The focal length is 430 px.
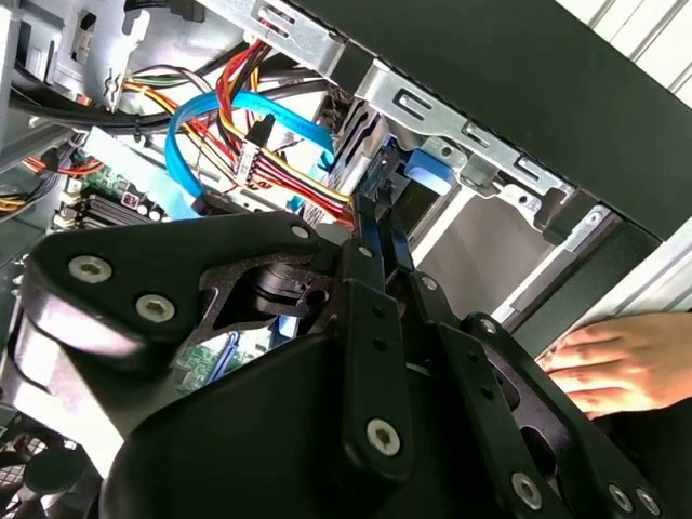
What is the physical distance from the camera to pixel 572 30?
117 mm

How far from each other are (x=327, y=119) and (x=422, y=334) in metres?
0.192

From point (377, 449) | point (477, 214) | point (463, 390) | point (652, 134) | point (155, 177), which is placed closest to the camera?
point (377, 449)

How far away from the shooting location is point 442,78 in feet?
0.405

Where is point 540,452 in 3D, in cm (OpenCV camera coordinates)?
(4.6, 4.6, 10.0)

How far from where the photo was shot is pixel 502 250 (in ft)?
0.742

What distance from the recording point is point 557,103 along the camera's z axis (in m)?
0.127

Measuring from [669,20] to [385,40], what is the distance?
0.866ft

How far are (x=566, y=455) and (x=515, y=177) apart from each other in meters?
0.088

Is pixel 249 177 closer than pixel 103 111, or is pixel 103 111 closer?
pixel 249 177

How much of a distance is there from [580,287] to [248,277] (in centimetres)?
12.6

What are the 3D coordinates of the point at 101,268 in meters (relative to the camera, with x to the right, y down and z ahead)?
(-0.041, 0.002, 0.071)

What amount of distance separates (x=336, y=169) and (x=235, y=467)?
163 mm

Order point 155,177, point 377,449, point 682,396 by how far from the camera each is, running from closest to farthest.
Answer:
point 377,449 < point 155,177 < point 682,396

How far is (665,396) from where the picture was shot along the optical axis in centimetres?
36.9

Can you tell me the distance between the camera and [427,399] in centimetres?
8.7

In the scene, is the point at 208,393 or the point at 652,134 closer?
the point at 208,393

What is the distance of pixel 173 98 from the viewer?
28.4 cm

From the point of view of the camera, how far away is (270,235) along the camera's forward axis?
0.105m

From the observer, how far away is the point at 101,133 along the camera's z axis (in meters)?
0.104

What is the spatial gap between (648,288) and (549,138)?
0.328 meters

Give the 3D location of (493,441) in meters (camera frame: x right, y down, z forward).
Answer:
(0.026, 0.032, 0.073)

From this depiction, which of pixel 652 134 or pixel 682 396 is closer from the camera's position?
pixel 652 134
